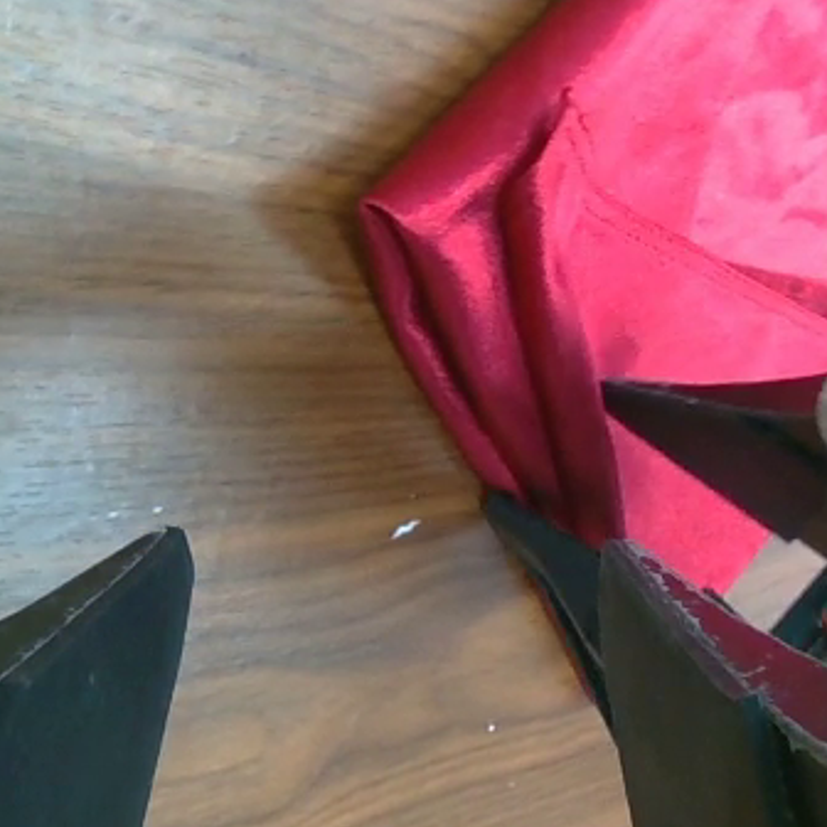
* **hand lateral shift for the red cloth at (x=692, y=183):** 0.088 m to the right
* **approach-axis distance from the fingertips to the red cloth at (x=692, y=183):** 0.170 m
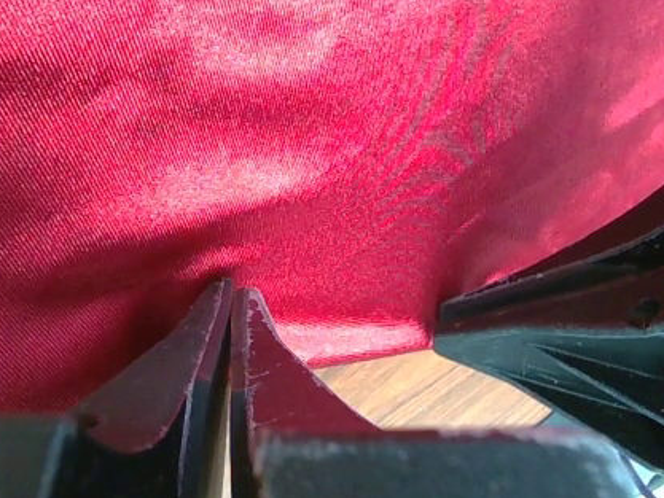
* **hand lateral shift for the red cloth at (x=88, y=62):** 0.023 m to the left
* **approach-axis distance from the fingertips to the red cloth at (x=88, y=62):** 0.010 m
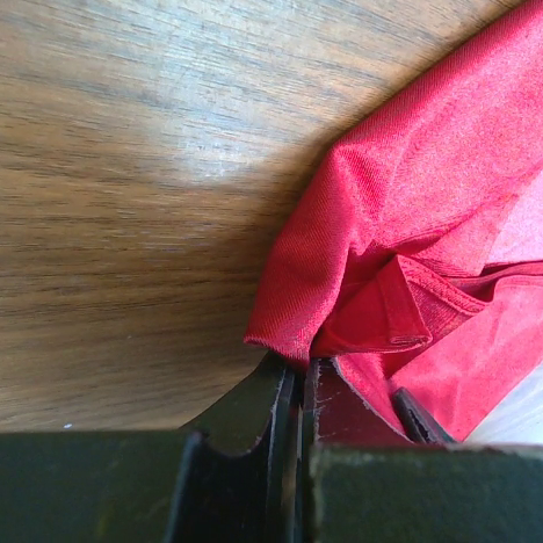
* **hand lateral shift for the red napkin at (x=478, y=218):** 0.066 m to the right
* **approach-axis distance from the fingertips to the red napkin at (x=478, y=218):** 0.050 m
